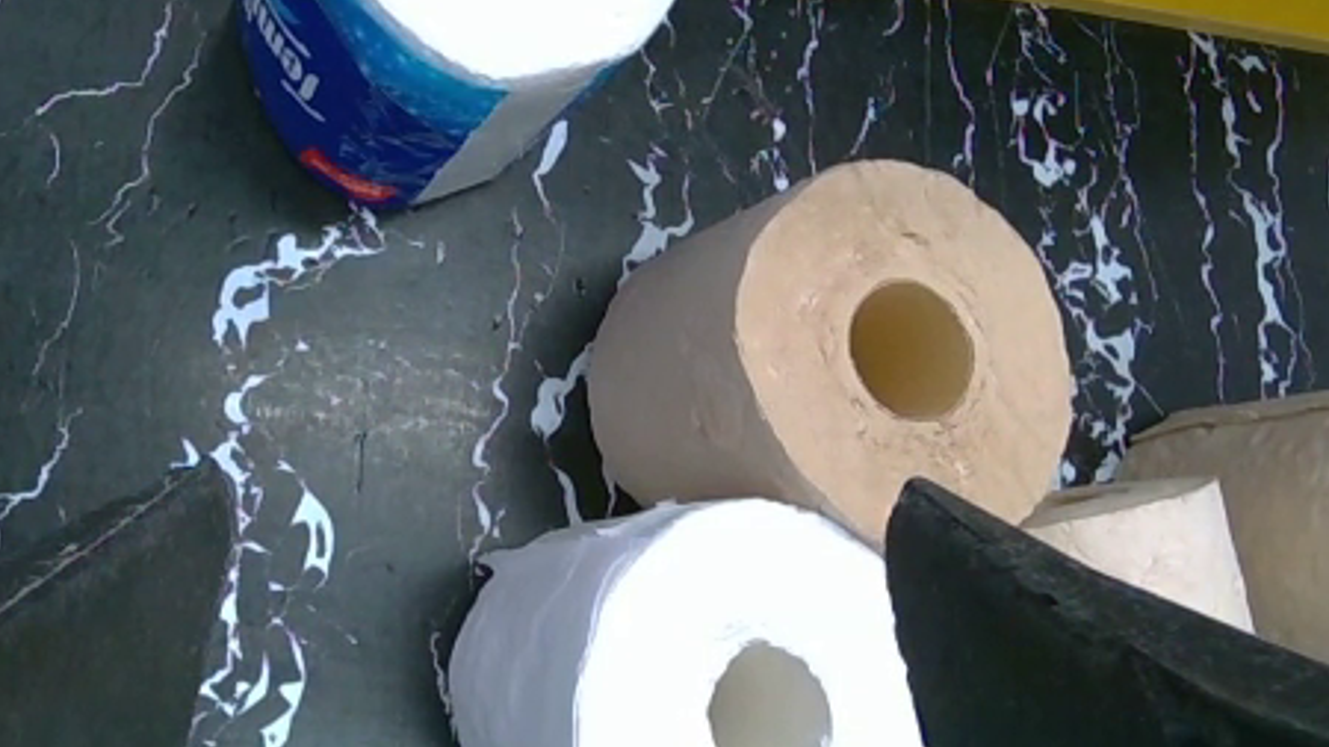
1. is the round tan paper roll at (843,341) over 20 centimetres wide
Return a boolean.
False
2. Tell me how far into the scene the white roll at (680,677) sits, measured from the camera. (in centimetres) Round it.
28 centimetres
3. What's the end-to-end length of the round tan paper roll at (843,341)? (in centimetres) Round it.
14 centimetres
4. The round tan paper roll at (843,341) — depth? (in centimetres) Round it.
31 centimetres
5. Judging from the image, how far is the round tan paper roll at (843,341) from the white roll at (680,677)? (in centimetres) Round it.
10 centimetres
